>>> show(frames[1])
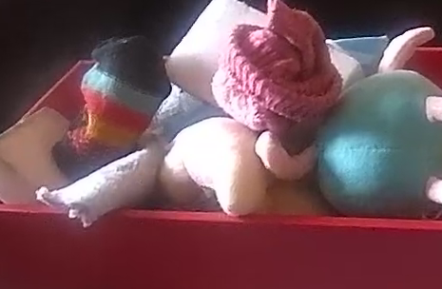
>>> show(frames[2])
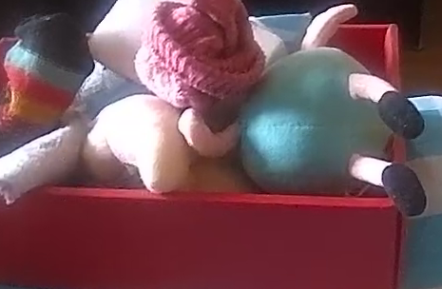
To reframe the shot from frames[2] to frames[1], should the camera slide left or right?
left
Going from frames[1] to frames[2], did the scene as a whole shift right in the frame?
no
